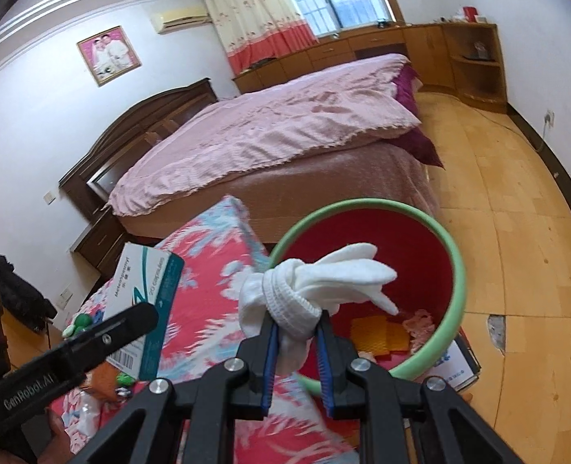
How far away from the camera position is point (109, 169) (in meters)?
1.722

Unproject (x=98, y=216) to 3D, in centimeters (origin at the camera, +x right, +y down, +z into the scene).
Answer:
(-147.2, -16.1, 156.1)

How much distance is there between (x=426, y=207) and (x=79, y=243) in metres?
1.998

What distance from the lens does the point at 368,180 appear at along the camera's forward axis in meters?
0.629

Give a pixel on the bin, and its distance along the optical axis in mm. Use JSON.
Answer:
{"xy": [459, 281], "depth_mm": 182}

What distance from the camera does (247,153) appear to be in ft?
2.759

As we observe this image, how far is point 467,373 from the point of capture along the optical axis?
0.929 feet

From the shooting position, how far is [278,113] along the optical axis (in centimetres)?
110.9

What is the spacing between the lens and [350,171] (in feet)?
2.084

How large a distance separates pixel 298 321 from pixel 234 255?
0.782ft

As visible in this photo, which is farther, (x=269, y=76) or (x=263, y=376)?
(x=269, y=76)

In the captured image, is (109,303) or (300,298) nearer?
(300,298)

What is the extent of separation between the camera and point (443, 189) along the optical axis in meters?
1.006

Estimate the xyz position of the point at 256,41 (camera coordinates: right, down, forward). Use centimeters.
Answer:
(-40.4, -252.9, 258.9)

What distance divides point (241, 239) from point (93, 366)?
0.903 ft

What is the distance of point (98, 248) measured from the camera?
4.781ft

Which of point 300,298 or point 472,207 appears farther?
point 472,207

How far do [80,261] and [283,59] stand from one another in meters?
3.055
